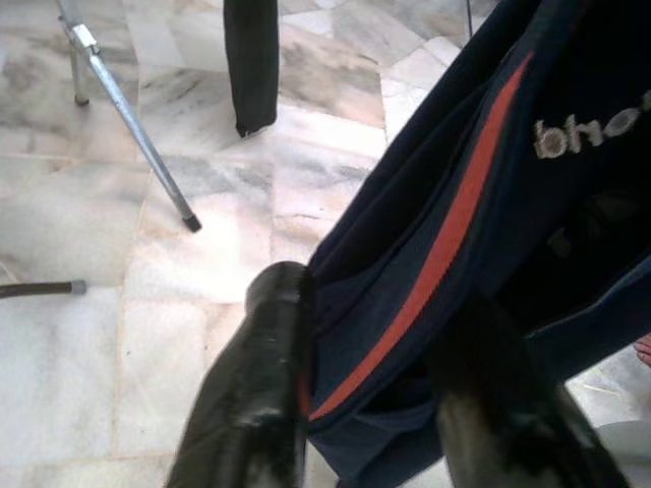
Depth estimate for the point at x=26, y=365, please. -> 68.4cm
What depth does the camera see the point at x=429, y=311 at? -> 6.9cm
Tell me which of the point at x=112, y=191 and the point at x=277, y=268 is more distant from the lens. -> the point at x=112, y=191
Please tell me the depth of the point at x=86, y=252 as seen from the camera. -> 80.2cm
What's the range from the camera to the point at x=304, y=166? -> 100.8cm
